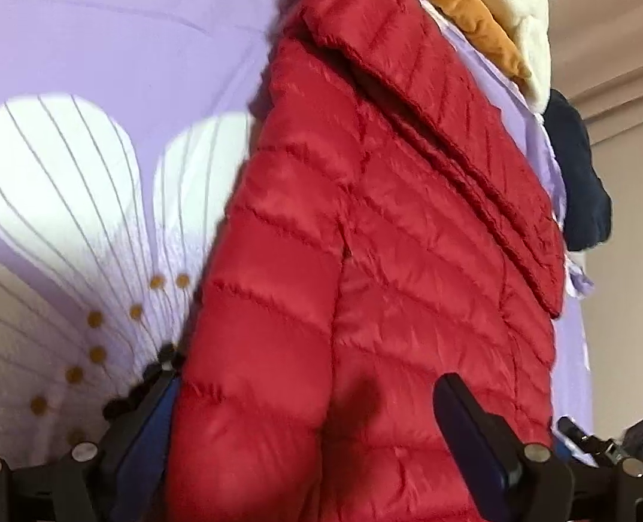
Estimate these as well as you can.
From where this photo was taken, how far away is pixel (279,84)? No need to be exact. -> 17 centimeters
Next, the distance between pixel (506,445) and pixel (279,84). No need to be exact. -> 18 centimeters
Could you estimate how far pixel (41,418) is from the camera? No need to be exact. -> 8 centimeters
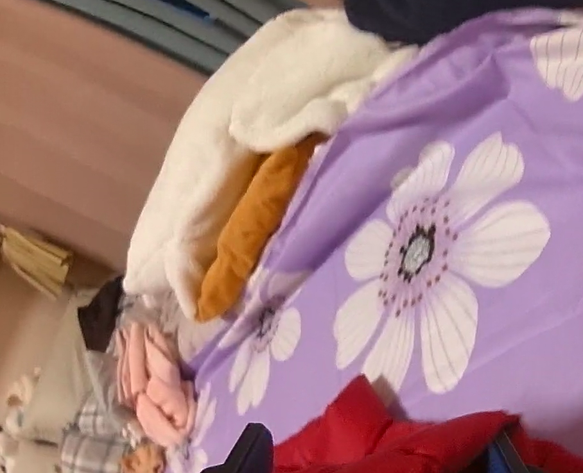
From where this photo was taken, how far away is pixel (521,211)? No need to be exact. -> 24 centimeters
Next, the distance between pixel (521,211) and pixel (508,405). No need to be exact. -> 13 centimeters
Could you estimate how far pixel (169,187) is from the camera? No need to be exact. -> 58 centimeters
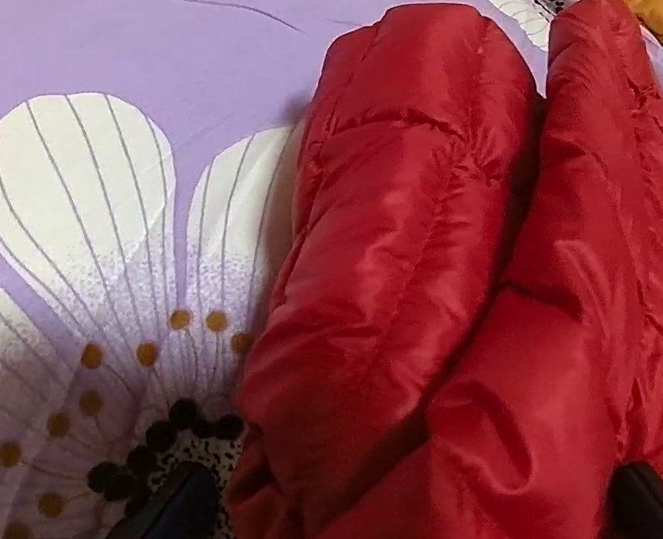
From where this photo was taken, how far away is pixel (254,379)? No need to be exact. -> 9 centimeters
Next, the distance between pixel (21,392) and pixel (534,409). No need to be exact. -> 11 centimeters
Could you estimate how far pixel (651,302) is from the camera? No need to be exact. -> 11 centimeters
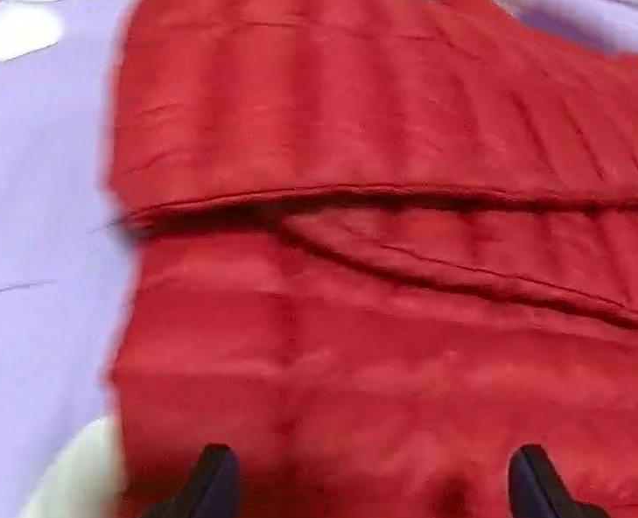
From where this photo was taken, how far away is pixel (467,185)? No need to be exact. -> 18 centimeters
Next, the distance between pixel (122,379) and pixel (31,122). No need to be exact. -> 17 centimeters
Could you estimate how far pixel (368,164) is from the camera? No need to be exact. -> 17 centimeters
